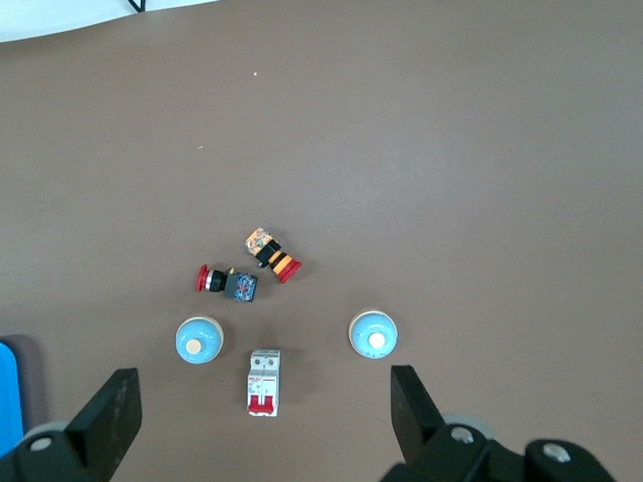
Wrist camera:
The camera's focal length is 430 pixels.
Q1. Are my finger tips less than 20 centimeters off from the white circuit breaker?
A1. no

